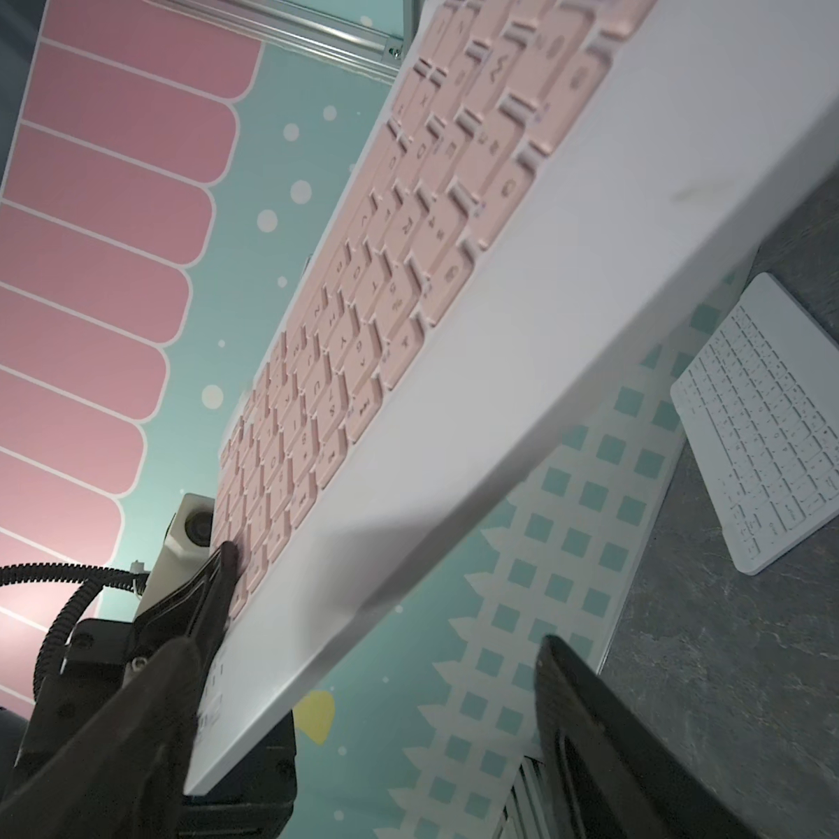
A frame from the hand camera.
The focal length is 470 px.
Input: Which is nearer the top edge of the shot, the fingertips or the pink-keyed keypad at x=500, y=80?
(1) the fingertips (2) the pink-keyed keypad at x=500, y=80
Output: (2) the pink-keyed keypad at x=500, y=80
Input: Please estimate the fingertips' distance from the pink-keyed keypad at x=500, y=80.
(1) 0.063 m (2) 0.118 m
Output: (2) 0.118 m
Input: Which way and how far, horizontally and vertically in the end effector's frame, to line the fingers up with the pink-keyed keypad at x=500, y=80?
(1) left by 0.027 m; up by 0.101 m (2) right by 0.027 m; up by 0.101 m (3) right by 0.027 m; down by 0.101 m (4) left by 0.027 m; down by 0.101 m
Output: (2) right by 0.027 m; up by 0.101 m
